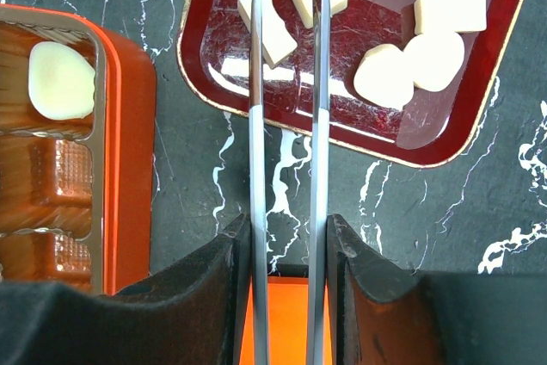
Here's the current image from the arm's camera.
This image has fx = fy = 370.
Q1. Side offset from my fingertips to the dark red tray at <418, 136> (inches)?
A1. 3.0 in to the right

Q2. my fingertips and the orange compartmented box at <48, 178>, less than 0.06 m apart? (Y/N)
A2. N

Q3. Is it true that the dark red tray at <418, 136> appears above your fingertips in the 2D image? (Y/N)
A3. Y

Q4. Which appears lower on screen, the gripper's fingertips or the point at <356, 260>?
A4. the point at <356, 260>

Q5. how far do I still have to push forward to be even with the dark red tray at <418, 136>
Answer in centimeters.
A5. 8.2 cm

